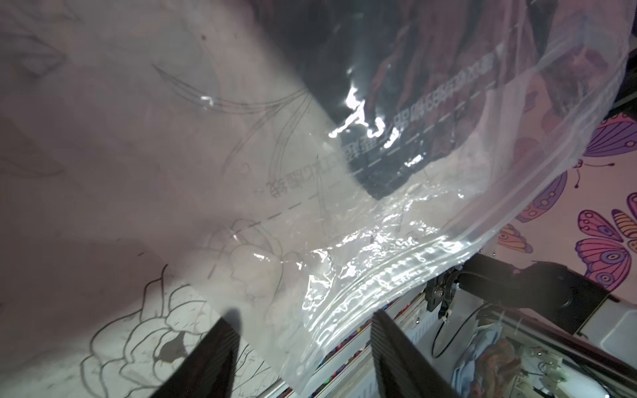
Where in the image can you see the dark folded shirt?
(327, 45)

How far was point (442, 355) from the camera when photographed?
1.480 ft

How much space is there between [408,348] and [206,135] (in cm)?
11.2

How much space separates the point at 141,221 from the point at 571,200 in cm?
73.2

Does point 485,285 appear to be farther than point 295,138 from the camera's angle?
Yes

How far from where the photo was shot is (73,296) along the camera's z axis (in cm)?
8.7

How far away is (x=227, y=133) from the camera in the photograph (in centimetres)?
10.9

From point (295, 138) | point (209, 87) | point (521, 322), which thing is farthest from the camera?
point (521, 322)

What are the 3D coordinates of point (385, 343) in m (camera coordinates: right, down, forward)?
(0.027, 0.050, 0.079)

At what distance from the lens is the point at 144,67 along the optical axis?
8.6 centimetres

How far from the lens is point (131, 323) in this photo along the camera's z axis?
10.2 centimetres

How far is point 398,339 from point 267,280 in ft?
0.289

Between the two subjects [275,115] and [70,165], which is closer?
[70,165]

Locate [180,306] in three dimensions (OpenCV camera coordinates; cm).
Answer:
(-6.6, 5.4, 11.4)

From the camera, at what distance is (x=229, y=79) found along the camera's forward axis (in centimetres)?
10.4

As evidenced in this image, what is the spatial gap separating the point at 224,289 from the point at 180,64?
10.7 cm

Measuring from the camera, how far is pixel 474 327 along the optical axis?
0.602 metres

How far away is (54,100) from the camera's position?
0.074 metres
